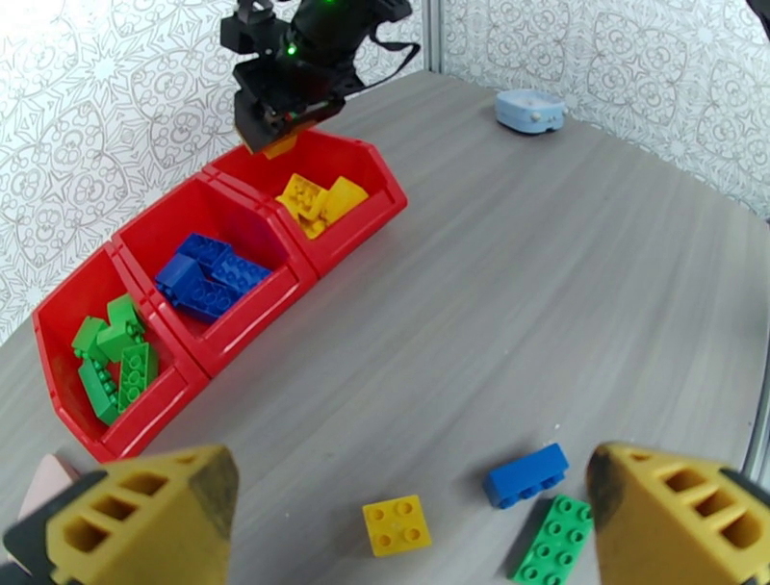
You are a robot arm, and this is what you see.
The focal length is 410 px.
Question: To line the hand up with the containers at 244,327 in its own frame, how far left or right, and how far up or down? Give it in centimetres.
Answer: The in-plane displacement from the gripper axis to the containers at 244,327 amounts to 12.2 cm to the left and 7.9 cm down.

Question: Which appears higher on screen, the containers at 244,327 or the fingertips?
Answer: In the picture, the containers at 244,327 appears higher than the fingertips.

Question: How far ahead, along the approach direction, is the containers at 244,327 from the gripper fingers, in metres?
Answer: To be level with the containers at 244,327, the gripper must still advance 0.181 m.

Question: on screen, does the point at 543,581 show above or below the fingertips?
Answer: In the picture, the point at 543,581 is below the fingertips.

